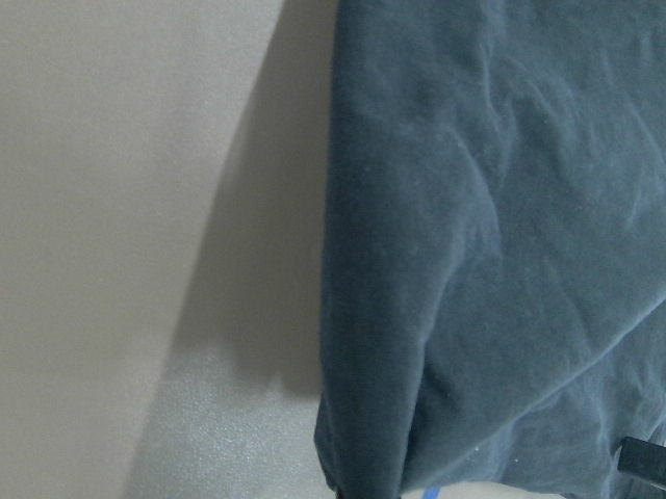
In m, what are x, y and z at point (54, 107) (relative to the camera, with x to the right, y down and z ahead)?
(-0.075, -0.039, 0.129)

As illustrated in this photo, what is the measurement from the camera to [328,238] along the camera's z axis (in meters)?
0.165

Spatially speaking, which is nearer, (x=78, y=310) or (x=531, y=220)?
(x=78, y=310)

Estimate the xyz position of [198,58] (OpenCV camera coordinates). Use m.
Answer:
(-0.040, -0.057, 0.143)

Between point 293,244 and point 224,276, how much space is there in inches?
1.04

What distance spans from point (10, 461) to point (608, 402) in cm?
28.6

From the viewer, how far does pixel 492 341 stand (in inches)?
7.97

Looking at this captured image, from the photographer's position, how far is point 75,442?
14.9 cm

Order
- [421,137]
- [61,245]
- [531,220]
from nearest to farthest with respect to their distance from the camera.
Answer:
[61,245], [421,137], [531,220]

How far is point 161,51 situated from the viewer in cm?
13.8

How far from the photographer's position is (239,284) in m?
0.164

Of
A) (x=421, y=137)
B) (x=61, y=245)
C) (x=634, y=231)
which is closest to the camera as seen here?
(x=61, y=245)

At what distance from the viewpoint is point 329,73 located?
0.532 feet

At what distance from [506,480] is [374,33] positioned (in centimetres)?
22.4

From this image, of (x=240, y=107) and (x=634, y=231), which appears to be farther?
(x=634, y=231)

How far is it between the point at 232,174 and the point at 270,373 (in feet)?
0.240

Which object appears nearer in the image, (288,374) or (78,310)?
(78,310)

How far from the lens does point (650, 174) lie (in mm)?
248

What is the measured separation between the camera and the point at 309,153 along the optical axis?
0.165 metres

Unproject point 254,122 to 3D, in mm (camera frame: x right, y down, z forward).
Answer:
(-25, -42, 155)

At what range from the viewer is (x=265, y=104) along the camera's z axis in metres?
0.155

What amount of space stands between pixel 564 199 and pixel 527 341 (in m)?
0.066

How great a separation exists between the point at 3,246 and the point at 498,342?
180 mm
